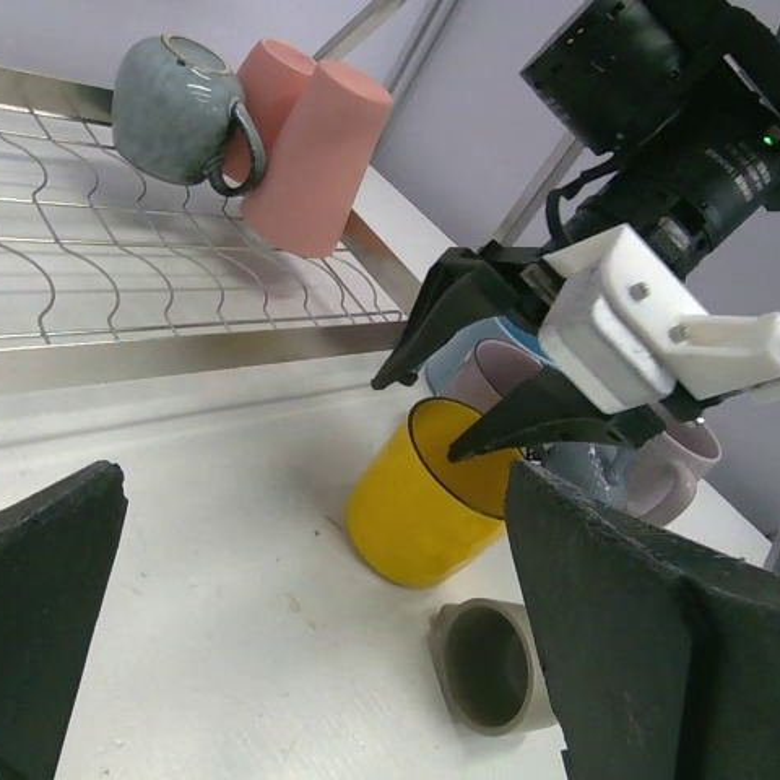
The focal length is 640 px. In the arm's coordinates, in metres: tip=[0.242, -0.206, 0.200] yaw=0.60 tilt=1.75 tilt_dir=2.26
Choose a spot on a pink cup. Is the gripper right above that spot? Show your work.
Pink cup: at (299, 210)
Going straight down, the gripper lands at: (112, 759)
Error right in the picture ≈ 0.024 m
Error up in the picture ≈ 0.363 m
Picture right, in the arm's axes = (cos(yaw), sin(yaw)) = (cos(0.60), sin(0.60)) = (0.825, 0.565)
Picture up, in the arm's axes = (-sin(yaw), cos(yaw)) = (-0.565, 0.825)
Move = error right · picture right + error up · picture up = 0.024 · (0.825, 0.565) + 0.363 · (-0.565, 0.825) = (-0.185, 0.313) m
New position = tip + move = (0.242, -0.206) + (-0.185, 0.313) = (0.057, 0.107) m
Length of the move = √((-0.185)² + 0.313²) = 0.364 m
Lined up (within 0.02 m)? 0.364 ≥ 0.02, so no
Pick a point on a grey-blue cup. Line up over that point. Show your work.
Grey-blue cup: at (179, 109)
Going straight down, the gripper lands at: (112, 759)
Error right in the picture ≈ -0.083 m (measured parallel to the ground, though from here the point appears right of the landing spot)
Error up in the picture ≈ 0.371 m
Picture right, in the arm's axes = (cos(yaw), sin(yaw)) = (cos(0.60), sin(0.60)) = (0.825, 0.565)
Picture up, in the arm's axes = (-sin(yaw), cos(yaw)) = (-0.565, 0.825)
Move = error right · picture right + error up · picture up = -0.083 · (0.825, 0.565) + 0.371 · (-0.565, 0.825) = (-0.278, 0.259) m
New position = tip + move = (0.242, -0.206) + (-0.278, 0.259) = (-0.036, 0.053) m
Length of the move = √((-0.278)² + 0.259²) = 0.380 m
Lined up already (within 0.02 m)? 0.380 ≥ 0.02, so no
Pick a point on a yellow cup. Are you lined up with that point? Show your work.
Yellow cup: at (424, 512)
Going straight down, the gripper lands at: (112, 759)
Error right in the picture ≈ 0.121 m
Error up in the picture ≈ 0.123 m
Picture right, in the arm's axes = (cos(yaw), sin(yaw)) = (cos(0.60), sin(0.60)) = (0.825, 0.565)
Picture up, in the arm's axes = (-sin(yaw), cos(yaw)) = (-0.565, 0.825)
Move = error right · picture right + error up · picture up = 0.121 · (0.825, 0.565) + 0.123 · (-0.565, 0.825) = (0.030, 0.170) m
New position = tip + move = (0.242, -0.206) + (0.030, 0.170) = (0.272, -0.036) m
Length of the move = √(0.030² + 0.170²) = 0.173 m
Lined up (within 0.02 m)? 0.173 ≥ 0.02, so no
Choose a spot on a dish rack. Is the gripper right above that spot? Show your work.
Dish rack: at (31, 264)
Going straight down, the gripper lands at: (112, 759)
Error right in the picture ≈ -0.135 m
Error up in the picture ≈ 0.288 m
Picture right, in the arm's axes = (cos(yaw), sin(yaw)) = (cos(0.60), sin(0.60)) = (0.825, 0.565)
Picture up, in the arm's axes = (-sin(yaw), cos(yaw)) = (-0.565, 0.825)
Move = error right · picture right + error up · picture up = -0.135 · (0.825, 0.565) + 0.288 · (-0.565, 0.825) = (-0.274, 0.161) m
New position = tip + move = (0.242, -0.206) + (-0.274, 0.161) = (-0.032, -0.045) m
Length of the move = √((-0.274)² + 0.161²) = 0.318 m
Lined up (within 0.02 m)? 0.318 ≥ 0.02, so no
